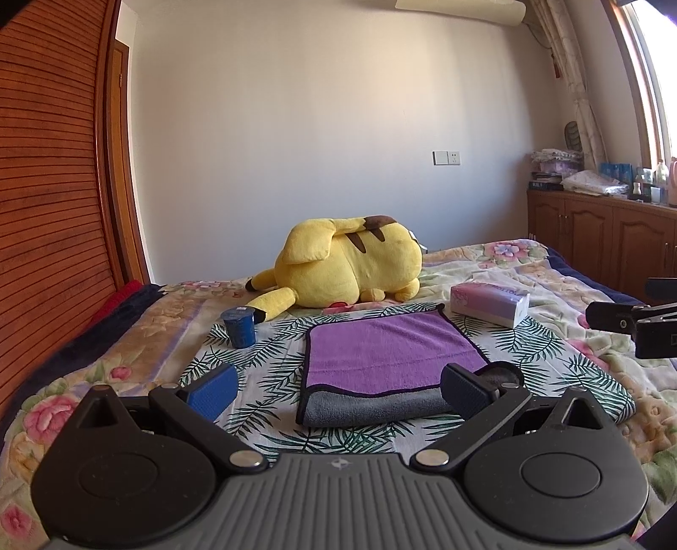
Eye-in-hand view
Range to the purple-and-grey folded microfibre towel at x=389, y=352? Close to 505 millimetres.
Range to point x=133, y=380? Close to 471 millimetres.
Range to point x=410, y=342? Close to 531 millimetres.
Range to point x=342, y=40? Close to 1402 millimetres.
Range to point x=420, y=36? Close to 1398 millimetres.
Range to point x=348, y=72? Close to 1478 millimetres.
